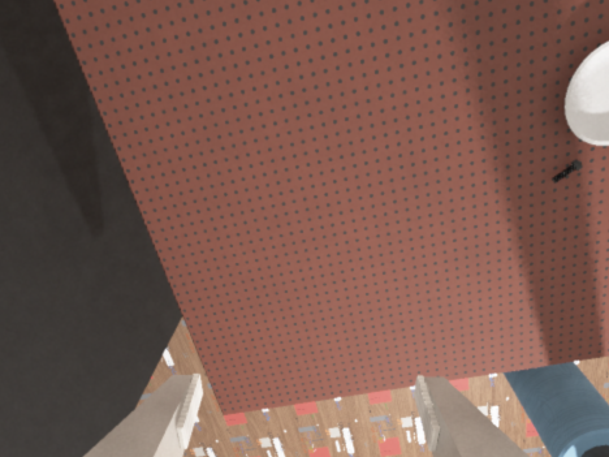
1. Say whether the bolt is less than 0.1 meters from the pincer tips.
No.
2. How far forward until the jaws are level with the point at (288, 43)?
0.274 meters.
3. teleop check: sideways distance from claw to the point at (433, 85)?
Right by 0.099 meters.
